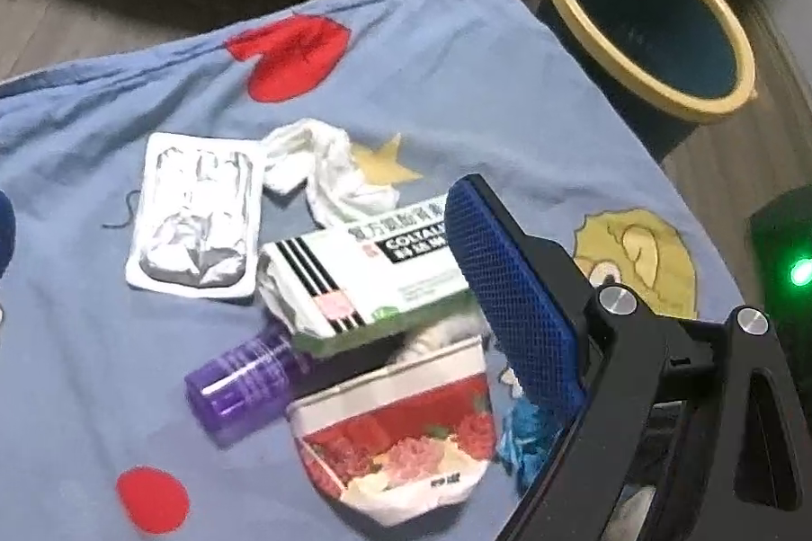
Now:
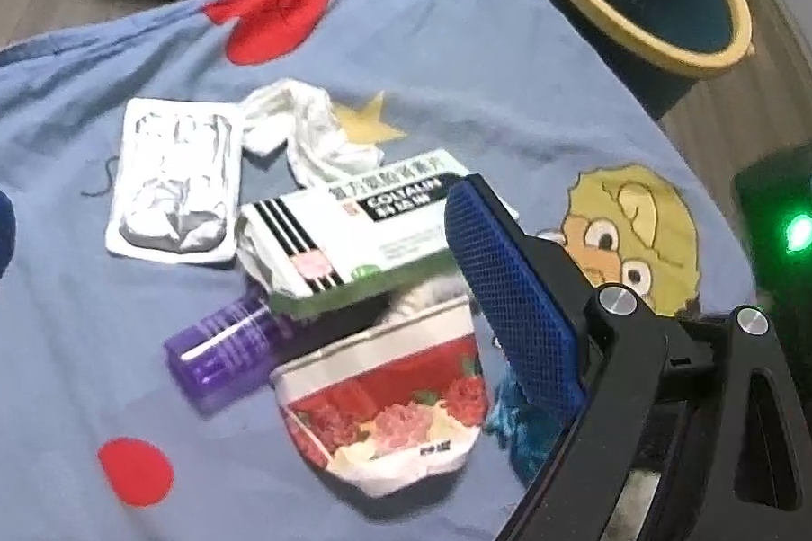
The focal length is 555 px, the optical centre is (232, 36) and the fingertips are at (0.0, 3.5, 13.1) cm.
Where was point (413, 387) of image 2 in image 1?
[426, 422]
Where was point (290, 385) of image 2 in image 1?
[306, 418]
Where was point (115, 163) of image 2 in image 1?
[136, 196]
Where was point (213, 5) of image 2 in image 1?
[236, 41]
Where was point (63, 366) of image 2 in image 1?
[82, 397]
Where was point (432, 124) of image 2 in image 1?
[447, 166]
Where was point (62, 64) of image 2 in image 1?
[84, 94]
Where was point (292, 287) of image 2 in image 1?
[316, 327]
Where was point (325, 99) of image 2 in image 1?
[344, 139]
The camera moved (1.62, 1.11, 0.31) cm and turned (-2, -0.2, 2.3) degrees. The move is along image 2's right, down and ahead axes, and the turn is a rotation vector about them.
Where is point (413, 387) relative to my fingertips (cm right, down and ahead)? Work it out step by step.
In image 1: (426, 422)
Lens distortion: too large to triangulate
Depth by eye ~ 19.4 cm
Right of the camera ~ 7.8 cm
Down from the camera ~ 15.1 cm
Offset = (right, down, depth) - fingertips = (7.8, 15.1, 19.4) - (0.0, 3.5, 13.1) = (7.8, 11.6, 6.3) cm
If I closed now, would that point be between the fingertips? no
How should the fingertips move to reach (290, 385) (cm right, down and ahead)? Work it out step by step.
In image 1: (306, 418)
Lens distortion: too large to triangulate
Depth by eye ~ 21.6 cm
Right of the camera ~ 2.6 cm
Down from the camera ~ 15.9 cm
Offset = (right, down, depth) - fingertips = (2.6, 15.9, 21.6) - (0.0, 3.5, 13.1) = (2.6, 12.4, 8.5) cm
If I closed now, would that point be between the fingertips? no
